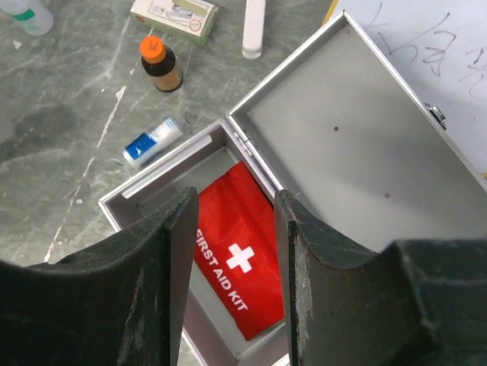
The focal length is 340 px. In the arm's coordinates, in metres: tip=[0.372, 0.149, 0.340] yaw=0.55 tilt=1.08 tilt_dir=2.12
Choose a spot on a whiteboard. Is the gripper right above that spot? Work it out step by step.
Whiteboard: at (452, 43)
Spot straight below the gripper: (246, 211)
Error right in the image ≈ 0.254 m
Error up in the image ≈ 0.201 m
Image right, in the arm's axes = (cos(yaw), sin(yaw)) = (cos(0.55), sin(0.55)) = (0.853, 0.523)
Image up, in the arm's axes = (-sin(yaw), cos(yaw)) = (-0.523, 0.853)
Move = error right × image right + error up × image up = 0.254 × (0.853, 0.523) + 0.201 × (-0.523, 0.853) = (0.112, 0.304) m
Goal = tip + move = (0.372, 0.149) + (0.112, 0.304) = (0.484, 0.453) m
Length of the move = √(0.112² + 0.304²) = 0.324 m
Lined up (within 0.02 m)? 0.324 ≥ 0.02, so no
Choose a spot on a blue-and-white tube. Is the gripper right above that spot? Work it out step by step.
Blue-and-white tube: at (153, 141)
Spot straight below the gripper: (246, 211)
Error right in the image ≈ -0.124 m
Error up in the image ≈ 0.092 m
Image right, in the arm's axes = (cos(yaw), sin(yaw)) = (cos(0.55), sin(0.55)) = (0.853, 0.523)
Image up, in the arm's axes = (-sin(yaw), cos(yaw)) = (-0.523, 0.853)
Move = error right × image right + error up × image up = -0.124 × (0.853, 0.523) + 0.092 × (-0.523, 0.853) = (-0.154, 0.014) m
Goal = tip + move = (0.372, 0.149) + (-0.154, 0.014) = (0.218, 0.163) m
Length of the move = √((-0.154)² + 0.014²) = 0.155 m
Lined up (within 0.02 m)? 0.155 ≥ 0.02, so no
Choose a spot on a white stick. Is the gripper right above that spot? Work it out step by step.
White stick: at (255, 8)
Spot straight below the gripper: (246, 211)
Error right in the image ≈ 0.012 m
Error up in the image ≈ 0.284 m
Image right, in the arm's axes = (cos(yaw), sin(yaw)) = (cos(0.55), sin(0.55)) = (0.853, 0.523)
Image up, in the arm's axes = (-sin(yaw), cos(yaw)) = (-0.523, 0.853)
Move = error right × image right + error up × image up = 0.012 × (0.853, 0.523) + 0.284 × (-0.523, 0.853) = (-0.138, 0.249) m
Goal = tip + move = (0.372, 0.149) + (-0.138, 0.249) = (0.234, 0.398) m
Length of the move = √((-0.138)² + 0.249²) = 0.285 m
Lined up (within 0.02 m)? 0.285 ≥ 0.02, so no
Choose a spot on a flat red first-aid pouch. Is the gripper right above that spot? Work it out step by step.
Flat red first-aid pouch: at (243, 261)
Spot straight below the gripper: (246, 211)
Error right in the image ≈ -0.004 m
Error up in the image ≈ -0.060 m
Image right, in the arm's axes = (cos(yaw), sin(yaw)) = (cos(0.55), sin(0.55)) = (0.853, 0.523)
Image up, in the arm's axes = (-sin(yaw), cos(yaw)) = (-0.523, 0.853)
Move = error right × image right + error up × image up = -0.004 × (0.853, 0.523) + (-0.060) × (-0.523, 0.853) = (0.028, -0.053) m
Goal = tip + move = (0.372, 0.149) + (0.028, -0.053) = (0.400, 0.096) m
Length of the move = √(0.028² + (-0.053)²) = 0.060 m
Lined up (within 0.02 m)? 0.060 ≥ 0.02, so no
